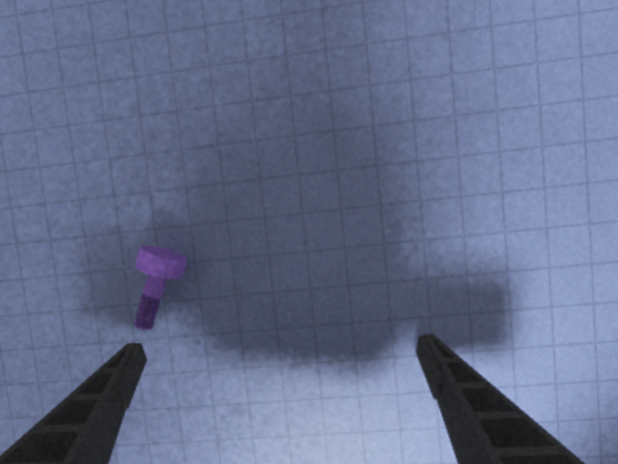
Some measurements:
The depth of the bolt is 11 cm.
Measured left/right from the fingertips, the bolt sits 4 cm left.
The Euclidean distance from the gripper fingertips to the surface at x=92, y=357 is 7 cm.
The surface at x=234, y=282 lies to the gripper's left.
The camera sees the surface at x=234, y=282 at a depth of 12 cm.
